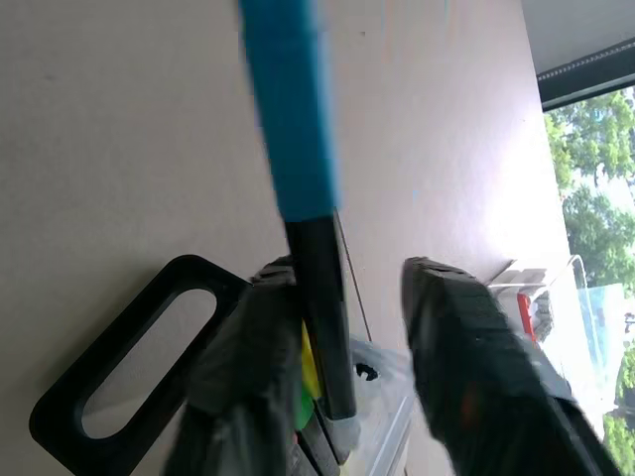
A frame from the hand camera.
point (55, 83) observed depth: 14 centimeters
the blue-ended pen located at (299, 150) camera range: 6 centimeters
holder position in the image: (118, 396)
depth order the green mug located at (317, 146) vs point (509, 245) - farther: not in this picture
